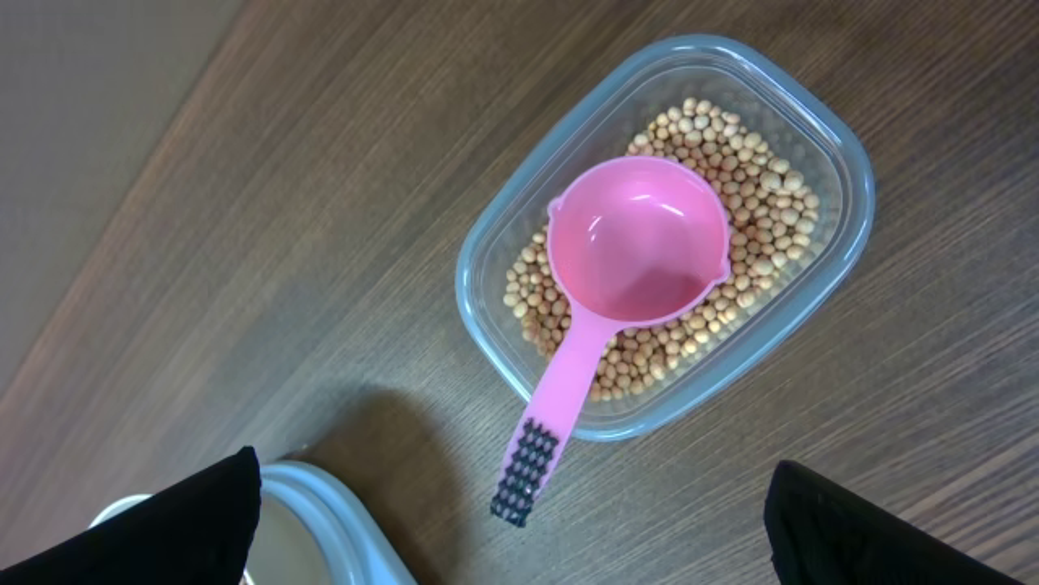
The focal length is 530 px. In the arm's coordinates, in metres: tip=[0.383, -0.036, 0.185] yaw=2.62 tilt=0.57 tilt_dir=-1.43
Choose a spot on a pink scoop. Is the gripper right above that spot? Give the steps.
Pink scoop: pixel (632, 252)
Going straight down, the gripper lands at: (639, 374)
Gap right in the image ~ -0.004 m
Gap up in the image ~ 0.054 m
Image right, in the arm's axes = (cos(yaw), sin(yaw)) = (cos(2.62), sin(2.62)) = (-0.867, 0.498)
Image up, in the arm's axes = (-sin(yaw), cos(yaw)) = (-0.498, -0.867)
Move = gap right * image right + gap up * image up = -0.004 * (-0.867, 0.498) + 0.054 * (-0.498, -0.867) = (-0.023, -0.049) m
New position = tip + move = (0.383, -0.036) + (-0.023, -0.049) = (0.360, -0.085) m
Distance to move = sqrt((-0.023)**2 + (-0.049)**2) = 0.054 m
Lined up (within 0.02 m)? 0.054 >= 0.02, so no
